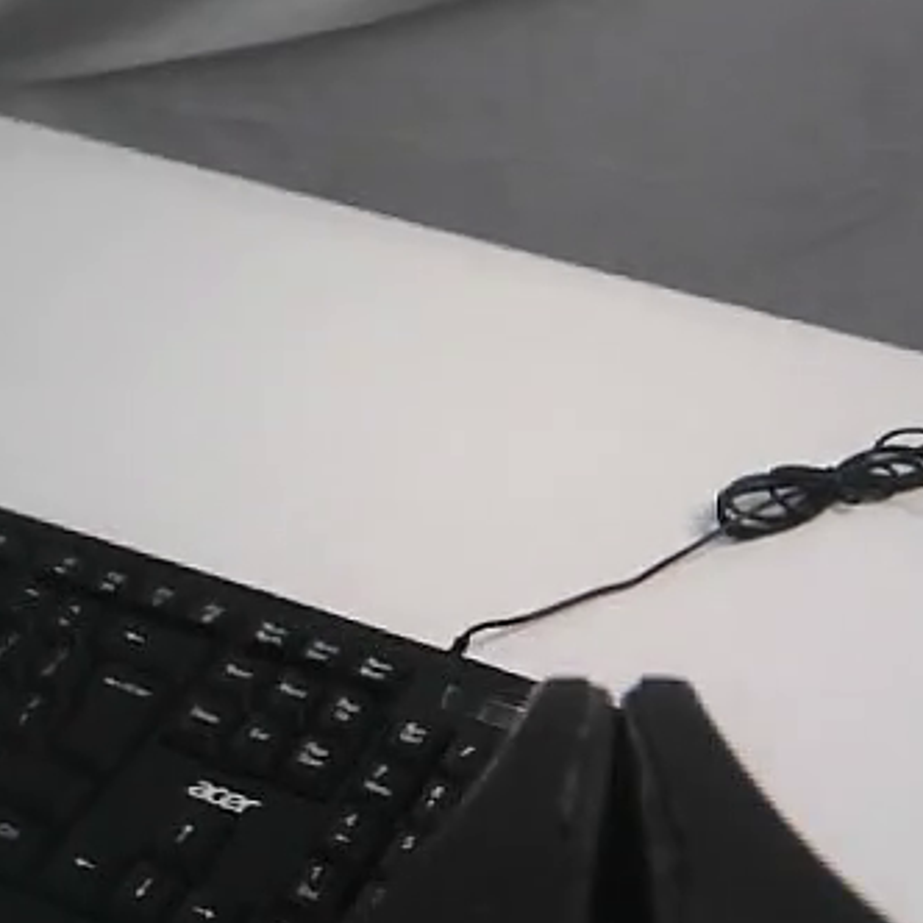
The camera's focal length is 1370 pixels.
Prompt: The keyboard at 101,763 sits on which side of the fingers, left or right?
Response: Left.

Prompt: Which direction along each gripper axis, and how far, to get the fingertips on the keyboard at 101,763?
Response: 0.143 m left, 0.148 m down and 0.248 m forward.

